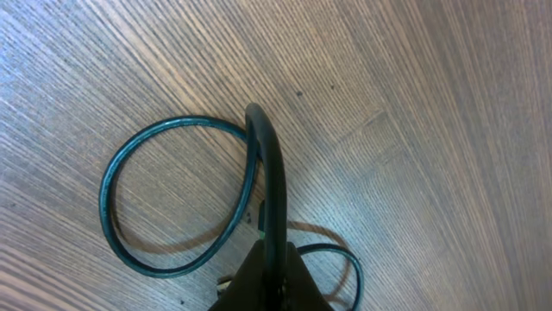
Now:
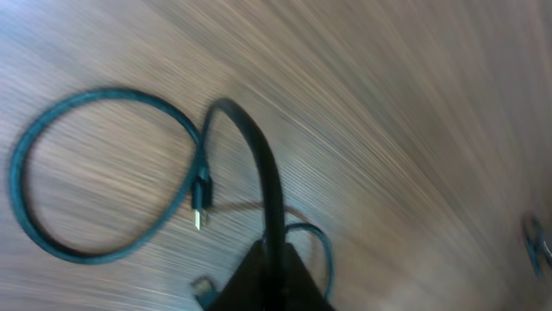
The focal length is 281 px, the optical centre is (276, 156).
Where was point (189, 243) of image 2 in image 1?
hidden
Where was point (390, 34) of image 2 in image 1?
[530, 106]
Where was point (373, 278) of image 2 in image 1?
out of view
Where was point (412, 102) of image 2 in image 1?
[522, 175]
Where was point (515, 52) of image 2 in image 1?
out of view
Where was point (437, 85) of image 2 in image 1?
out of view
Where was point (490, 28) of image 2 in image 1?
out of view
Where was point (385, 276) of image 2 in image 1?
out of view
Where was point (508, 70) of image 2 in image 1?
out of view
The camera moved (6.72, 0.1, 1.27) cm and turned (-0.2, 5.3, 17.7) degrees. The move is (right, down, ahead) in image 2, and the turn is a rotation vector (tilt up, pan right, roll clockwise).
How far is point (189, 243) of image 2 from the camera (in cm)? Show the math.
Same point in image 1: hidden, so can't triangulate
Estimated depth ≈ 19.2 cm
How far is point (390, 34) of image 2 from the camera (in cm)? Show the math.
Same point in image 1: (530, 106)
Lens distortion: small
Without the rotation = (530, 106) rotated by (0.2, -5.3, -17.7) degrees = (462, 43)
Disparity in x = 462 − 390 = 72 px
Pixels from centre = 462 − 276 = 186 px
Depth = (focal length × move right − pixels from centre × move ahead) / disparity = (281 × 6.72 − 186 × 1.27) / 72 = (1888.32 − 236.22) / 72 = 1652.1 / 72 = 22.9 cm
